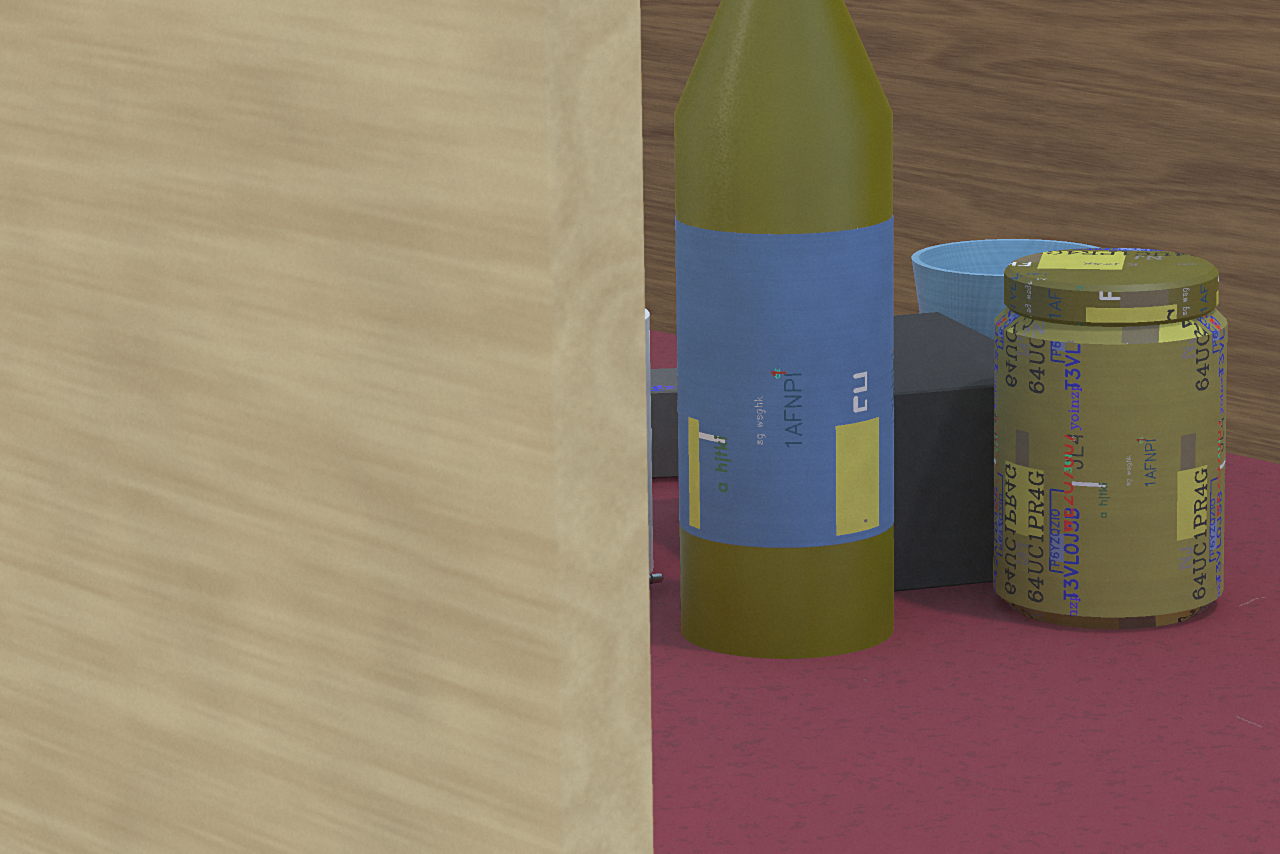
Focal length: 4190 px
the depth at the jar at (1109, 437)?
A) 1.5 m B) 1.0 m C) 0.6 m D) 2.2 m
A
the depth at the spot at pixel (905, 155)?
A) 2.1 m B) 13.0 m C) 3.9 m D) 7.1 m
A
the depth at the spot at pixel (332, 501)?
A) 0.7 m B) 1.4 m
A
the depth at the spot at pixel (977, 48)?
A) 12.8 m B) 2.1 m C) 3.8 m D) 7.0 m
B
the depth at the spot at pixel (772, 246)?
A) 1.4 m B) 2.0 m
A
